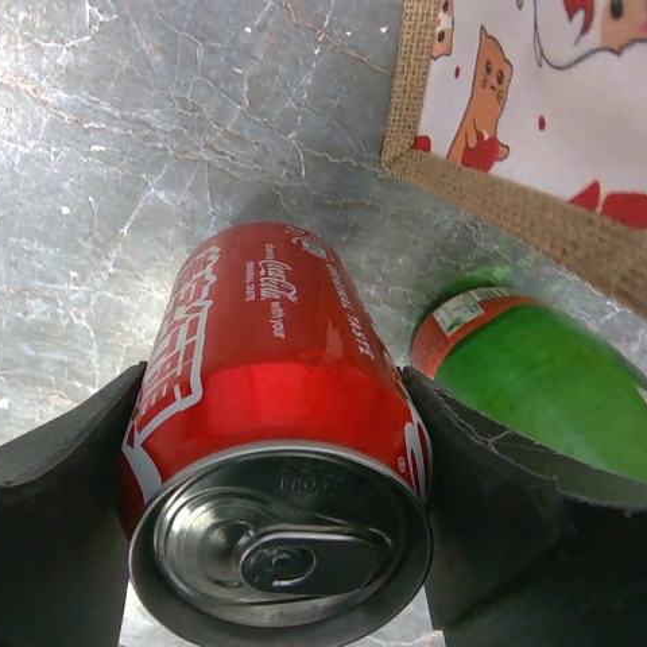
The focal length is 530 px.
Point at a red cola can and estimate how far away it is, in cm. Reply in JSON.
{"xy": [275, 457], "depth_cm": 8.5}
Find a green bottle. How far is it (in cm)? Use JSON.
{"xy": [515, 357], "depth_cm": 17.7}
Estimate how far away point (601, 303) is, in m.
0.251
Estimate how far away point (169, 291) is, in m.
0.221
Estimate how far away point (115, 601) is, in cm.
11.4
